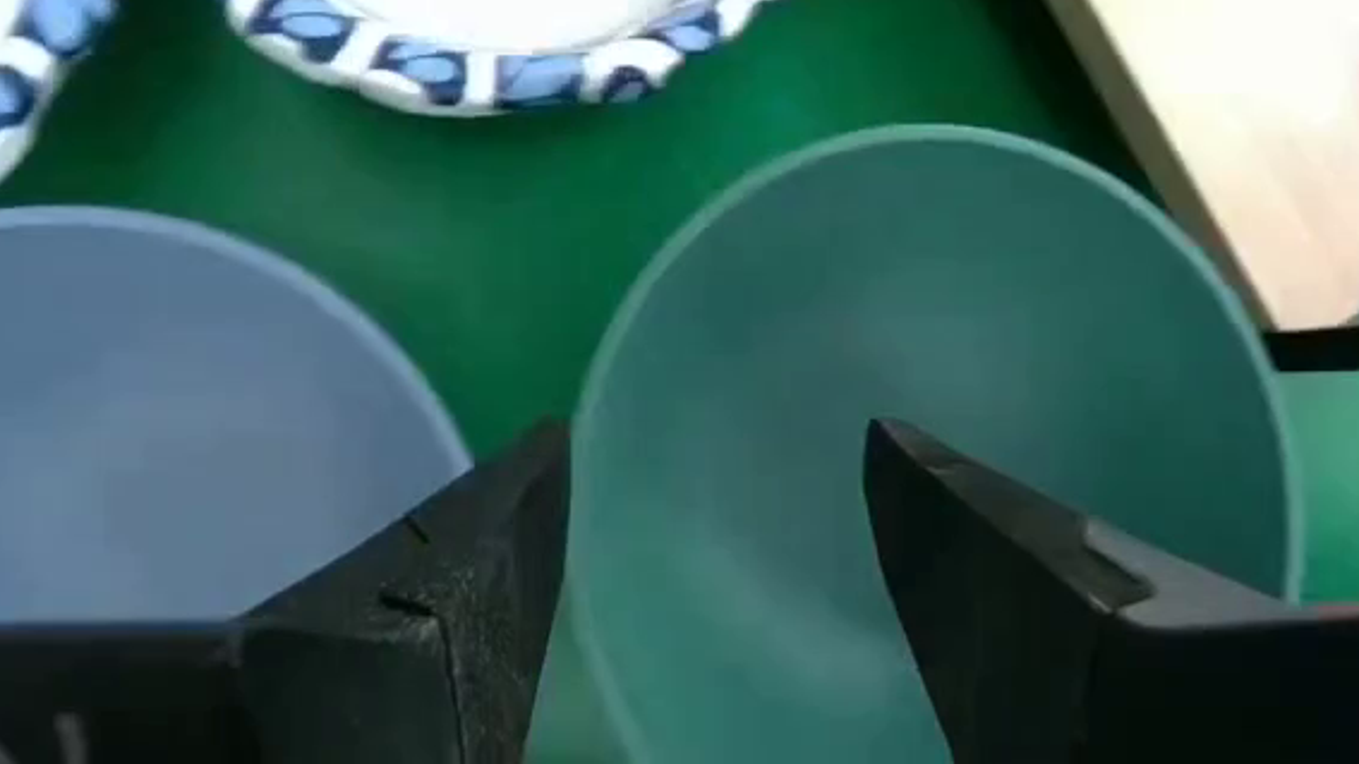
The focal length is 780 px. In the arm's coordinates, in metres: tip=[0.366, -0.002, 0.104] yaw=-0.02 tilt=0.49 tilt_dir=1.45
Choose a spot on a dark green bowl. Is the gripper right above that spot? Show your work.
Dark green bowl: pixel (931, 382)
Where the gripper would land: (690, 448)
Offset right in the picture ~ 0.062 m
Offset up in the picture ~ 0.017 m
Picture right, in the arm's axes = (cos(yaw), sin(yaw)) = (cos(-0.02), sin(-0.02)) = (1.000, -0.020)
Picture up, in the arm's axes = (-sin(yaw), cos(yaw)) = (0.020, 1.000)
Move = offset right * picture right + offset up * picture up = 0.062 * (1.000, -0.020) + 0.017 * (0.020, 1.000) = (0.062, 0.016) m
Target = tip + move = (0.366, -0.002) + (0.062, 0.016) = (0.428, 0.014) m
Length of the move = sqrt(0.062**2 + 0.016**2) = 0.064 m
Lined up (within 0.02 m)? 0.064 >= 0.02, so no
